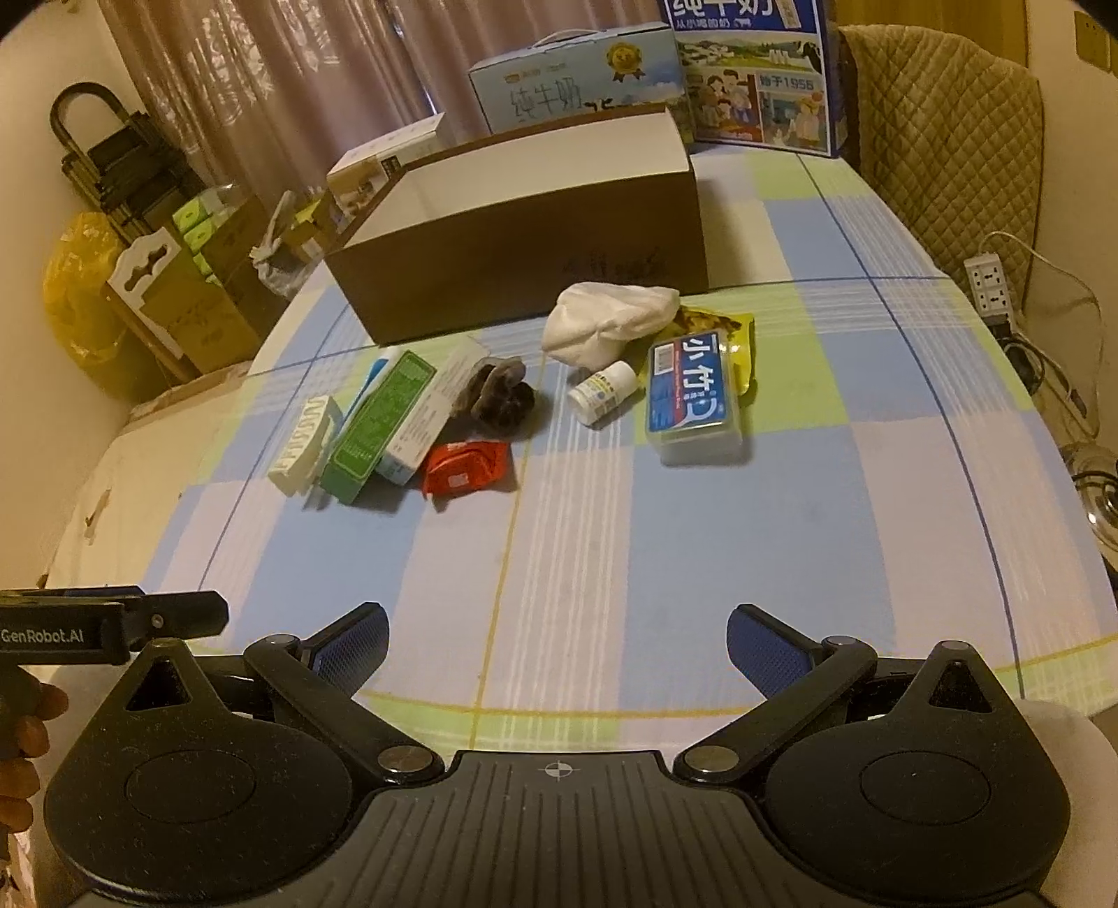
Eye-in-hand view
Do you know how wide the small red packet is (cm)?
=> 3.6 cm
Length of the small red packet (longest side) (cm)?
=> 5.7 cm
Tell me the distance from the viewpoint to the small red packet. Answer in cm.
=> 34.9 cm
